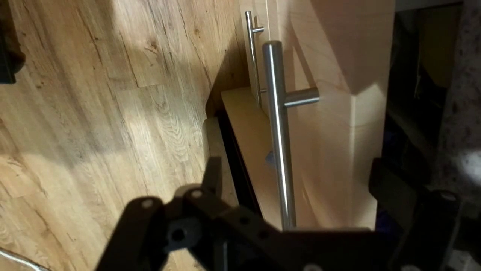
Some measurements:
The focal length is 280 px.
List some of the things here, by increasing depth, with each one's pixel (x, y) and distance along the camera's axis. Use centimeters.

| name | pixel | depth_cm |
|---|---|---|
| wooden cabinet | [341, 48] | 13.5 |
| wooden drawer | [250, 125] | 64.1 |

